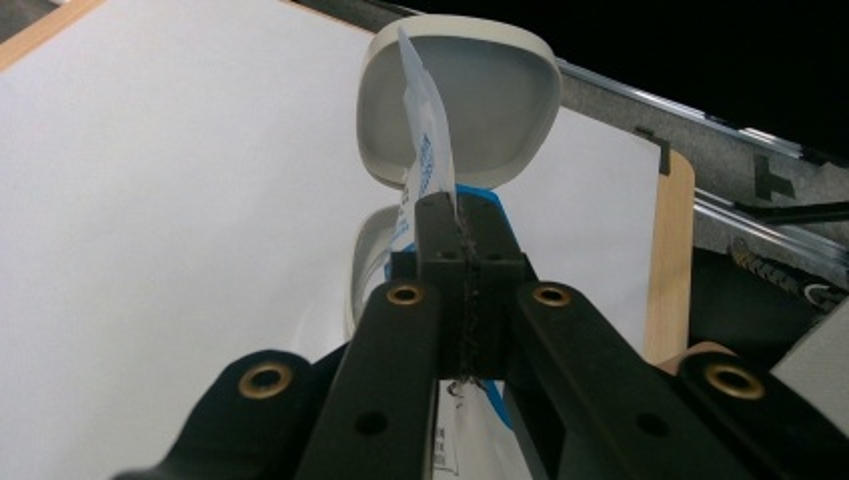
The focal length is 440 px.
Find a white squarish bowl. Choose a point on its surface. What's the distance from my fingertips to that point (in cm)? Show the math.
Where the fingertips would meet: at (463, 247), depth ≈ 11.2 cm
White squarish bowl: at (461, 95), depth ≈ 16.2 cm
Ahead = object depth - fingertip depth = 16.2 - 11.2 = 5.0 cm
Right of the fingertips ≈ 0.4 cm
Down from the fingertips ≈ -5.6 cm
Distance = sqrt(ahead^2 + right^2 + down^2) = sqrt(5.0^2 + 0.4^2 + (-5.6)^2) = 7.5 cm
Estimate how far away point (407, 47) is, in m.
0.133
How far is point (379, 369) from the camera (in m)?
0.061
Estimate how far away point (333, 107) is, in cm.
35.6
